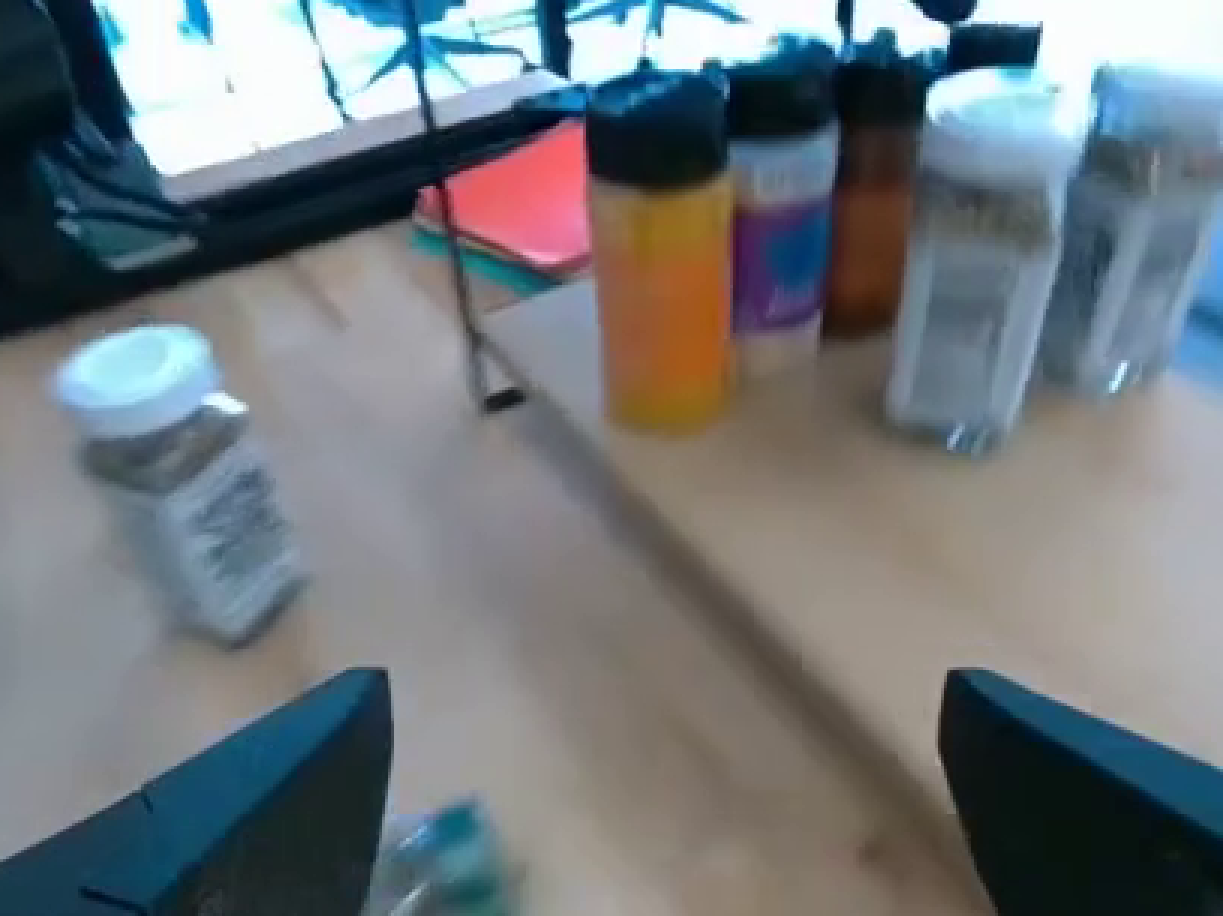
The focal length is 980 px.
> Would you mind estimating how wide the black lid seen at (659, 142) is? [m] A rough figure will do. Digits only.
0.04
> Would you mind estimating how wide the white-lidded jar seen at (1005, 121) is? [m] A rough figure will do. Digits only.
0.04
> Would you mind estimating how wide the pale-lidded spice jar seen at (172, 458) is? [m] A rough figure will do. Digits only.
0.05
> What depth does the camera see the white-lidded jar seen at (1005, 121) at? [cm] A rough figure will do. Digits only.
27
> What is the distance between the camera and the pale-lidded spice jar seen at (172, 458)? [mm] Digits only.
298
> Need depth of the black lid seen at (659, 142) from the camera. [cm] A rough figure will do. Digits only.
28
